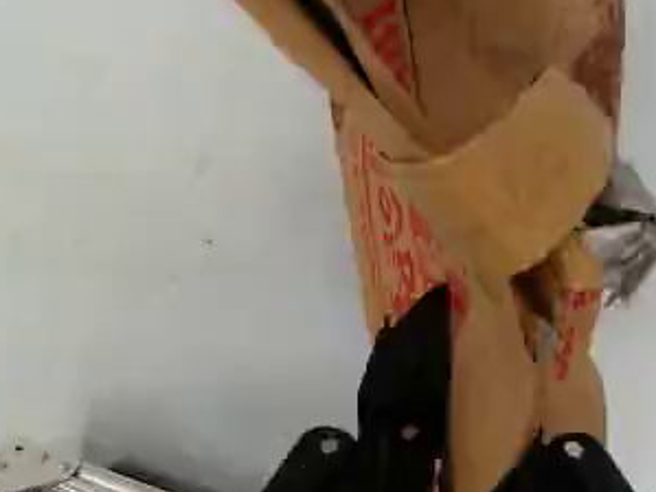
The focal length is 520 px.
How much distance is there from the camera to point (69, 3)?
0.440m

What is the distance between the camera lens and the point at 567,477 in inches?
4.46

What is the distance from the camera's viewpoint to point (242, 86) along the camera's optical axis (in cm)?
42.6

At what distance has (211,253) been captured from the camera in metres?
0.485

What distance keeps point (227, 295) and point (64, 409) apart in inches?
8.85

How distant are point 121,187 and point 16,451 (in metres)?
0.245

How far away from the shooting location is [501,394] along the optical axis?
11.9 centimetres

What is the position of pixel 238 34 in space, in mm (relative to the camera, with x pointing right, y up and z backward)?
(-66, 159, -413)

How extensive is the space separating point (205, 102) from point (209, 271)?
5.72 inches

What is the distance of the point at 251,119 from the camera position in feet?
1.424

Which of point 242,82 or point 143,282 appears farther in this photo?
point 143,282

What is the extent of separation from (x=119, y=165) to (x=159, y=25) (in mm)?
120

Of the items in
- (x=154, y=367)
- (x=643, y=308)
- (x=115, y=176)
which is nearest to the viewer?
(x=643, y=308)

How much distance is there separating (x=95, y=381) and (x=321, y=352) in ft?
0.746

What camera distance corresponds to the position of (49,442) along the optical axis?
612 mm

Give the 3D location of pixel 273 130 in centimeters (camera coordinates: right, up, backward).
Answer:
(-4.2, 9.1, -43.2)

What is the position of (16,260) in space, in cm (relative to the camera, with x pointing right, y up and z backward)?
(-27.1, -1.2, -53.9)

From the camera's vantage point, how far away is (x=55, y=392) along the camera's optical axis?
58.6cm

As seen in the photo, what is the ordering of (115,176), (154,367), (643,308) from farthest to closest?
(154,367)
(115,176)
(643,308)

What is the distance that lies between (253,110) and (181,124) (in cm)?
6.1

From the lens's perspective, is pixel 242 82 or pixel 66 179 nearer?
pixel 242 82

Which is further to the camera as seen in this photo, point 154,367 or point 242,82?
point 154,367

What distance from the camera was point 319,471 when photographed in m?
0.126
